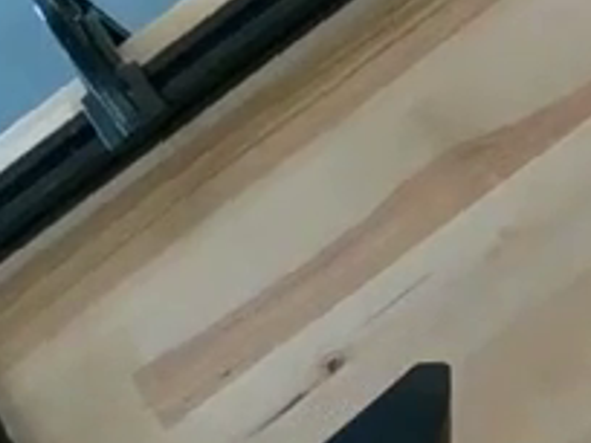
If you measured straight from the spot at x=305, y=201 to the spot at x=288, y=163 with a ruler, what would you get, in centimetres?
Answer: 1.7
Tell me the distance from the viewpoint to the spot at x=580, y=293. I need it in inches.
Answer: 12.4
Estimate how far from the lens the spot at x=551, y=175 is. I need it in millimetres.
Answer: 329
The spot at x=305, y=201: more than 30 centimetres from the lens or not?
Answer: Yes.
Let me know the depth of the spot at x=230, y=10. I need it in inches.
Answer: 14.3
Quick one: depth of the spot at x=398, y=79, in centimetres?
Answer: 35.6
